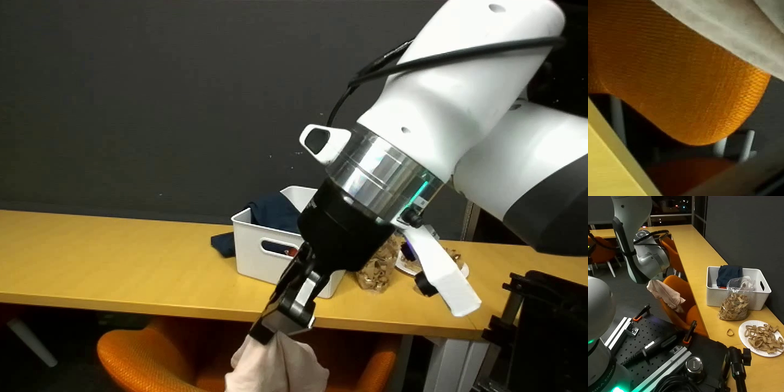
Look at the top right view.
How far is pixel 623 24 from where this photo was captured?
539mm

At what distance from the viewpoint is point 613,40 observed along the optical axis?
56.3cm

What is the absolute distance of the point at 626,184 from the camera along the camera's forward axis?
0.691 metres

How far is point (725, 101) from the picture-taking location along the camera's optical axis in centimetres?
43.7

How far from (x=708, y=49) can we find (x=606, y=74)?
20.7cm

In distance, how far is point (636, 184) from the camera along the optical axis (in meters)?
0.690

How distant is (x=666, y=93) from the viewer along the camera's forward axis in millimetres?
510

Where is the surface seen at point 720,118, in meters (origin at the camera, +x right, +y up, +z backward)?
(0.034, -0.020, -0.456)

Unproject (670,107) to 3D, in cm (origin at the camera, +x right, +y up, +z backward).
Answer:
(-1.5, -1.0, -51.4)

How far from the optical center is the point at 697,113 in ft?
1.567

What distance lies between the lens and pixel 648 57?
51.6 cm

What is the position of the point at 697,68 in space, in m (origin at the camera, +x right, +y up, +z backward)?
(0.011, 0.029, -0.451)

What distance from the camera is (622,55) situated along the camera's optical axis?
0.558 m
